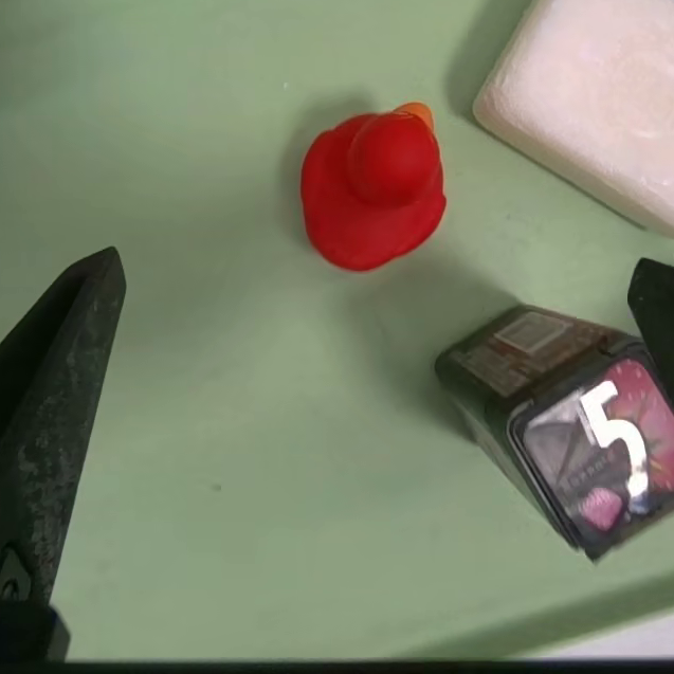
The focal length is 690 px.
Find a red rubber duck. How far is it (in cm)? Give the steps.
Pixel: (371, 180)
Edge pixels: (302, 204), (442, 175)
Span in pixels = √((442 − 302)² + (204 − 175)²) = 143 px
Real span ≈ 4.3 cm
Distance = focal length × real span ÷ span in pixels = 690 × 4.3 ÷ 143 = 20.7 cm
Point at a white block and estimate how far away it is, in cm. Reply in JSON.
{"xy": [631, 95], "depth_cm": 20.6}
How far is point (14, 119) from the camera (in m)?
0.222
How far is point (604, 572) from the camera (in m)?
0.248
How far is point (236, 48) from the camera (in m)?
0.224
